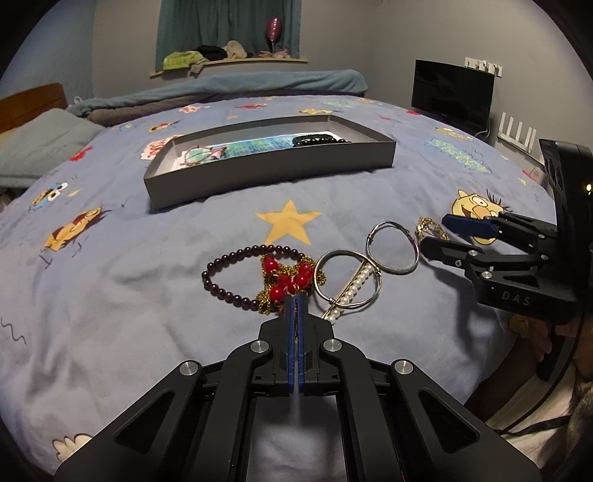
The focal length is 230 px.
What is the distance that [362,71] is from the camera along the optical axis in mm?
1988

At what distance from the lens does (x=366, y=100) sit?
972 mm

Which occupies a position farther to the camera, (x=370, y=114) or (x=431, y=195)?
(x=370, y=114)

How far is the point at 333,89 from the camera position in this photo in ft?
3.597

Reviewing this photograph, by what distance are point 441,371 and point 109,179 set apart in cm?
46.6

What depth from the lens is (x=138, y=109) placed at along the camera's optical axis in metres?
0.795

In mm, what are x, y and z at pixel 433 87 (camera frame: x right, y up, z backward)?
(1018, 1176, -1169)

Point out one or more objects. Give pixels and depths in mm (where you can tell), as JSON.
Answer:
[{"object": "black monitor", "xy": [452, 94], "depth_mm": 1045}, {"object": "dark bead bracelet", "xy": [230, 274]}, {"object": "pearl bar", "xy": [347, 281], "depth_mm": 150}, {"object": "plain silver bangle", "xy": [393, 248]}]

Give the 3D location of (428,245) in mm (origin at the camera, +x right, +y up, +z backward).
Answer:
(104, -1, -160)

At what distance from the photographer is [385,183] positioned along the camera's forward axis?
0.226 meters

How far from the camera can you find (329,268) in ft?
0.511

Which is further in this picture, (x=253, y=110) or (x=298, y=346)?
(x=253, y=110)

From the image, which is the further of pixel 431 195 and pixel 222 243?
pixel 431 195

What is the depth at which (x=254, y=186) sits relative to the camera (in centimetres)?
21.9

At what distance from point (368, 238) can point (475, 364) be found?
0.411 ft

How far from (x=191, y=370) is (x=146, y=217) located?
0.575ft

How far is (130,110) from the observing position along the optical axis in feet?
2.557

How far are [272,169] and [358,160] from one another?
0.328 ft
